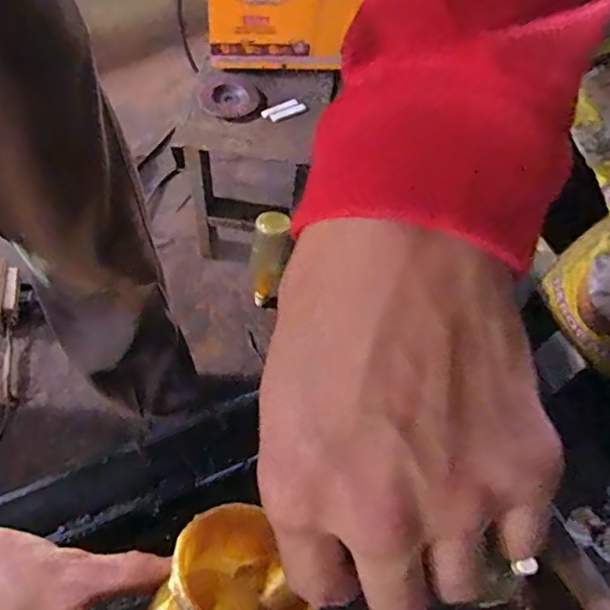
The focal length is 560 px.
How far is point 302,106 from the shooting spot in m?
0.956

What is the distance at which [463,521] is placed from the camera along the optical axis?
0.138 metres

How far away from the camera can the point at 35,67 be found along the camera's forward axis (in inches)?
16.79

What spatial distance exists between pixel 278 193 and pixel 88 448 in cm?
66.3

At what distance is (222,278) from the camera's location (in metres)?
1.134

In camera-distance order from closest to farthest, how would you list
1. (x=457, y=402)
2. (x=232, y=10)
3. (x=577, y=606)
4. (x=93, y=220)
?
(x=457, y=402) → (x=93, y=220) → (x=577, y=606) → (x=232, y=10)

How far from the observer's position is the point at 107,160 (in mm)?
518

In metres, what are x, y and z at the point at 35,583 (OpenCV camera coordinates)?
(-0.109, 0.113, 0.213)

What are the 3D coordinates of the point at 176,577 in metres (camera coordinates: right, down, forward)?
(-0.048, 0.102, 0.201)

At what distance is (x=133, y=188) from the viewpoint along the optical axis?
55.4 cm

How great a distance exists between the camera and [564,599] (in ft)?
2.687

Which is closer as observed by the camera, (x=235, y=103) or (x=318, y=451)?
(x=318, y=451)

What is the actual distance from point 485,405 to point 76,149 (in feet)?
1.454

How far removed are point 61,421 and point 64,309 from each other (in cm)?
36.6

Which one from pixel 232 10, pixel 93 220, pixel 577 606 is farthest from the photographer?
pixel 232 10

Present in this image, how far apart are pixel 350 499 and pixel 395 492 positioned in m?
0.011

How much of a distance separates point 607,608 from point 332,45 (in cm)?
92.9

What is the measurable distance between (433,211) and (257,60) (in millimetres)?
925

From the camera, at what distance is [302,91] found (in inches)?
37.98

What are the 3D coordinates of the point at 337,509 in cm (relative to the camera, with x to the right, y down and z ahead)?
(0.8, 5.3, 14.3)

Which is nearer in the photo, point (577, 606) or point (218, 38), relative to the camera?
point (577, 606)

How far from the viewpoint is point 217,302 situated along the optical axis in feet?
3.569
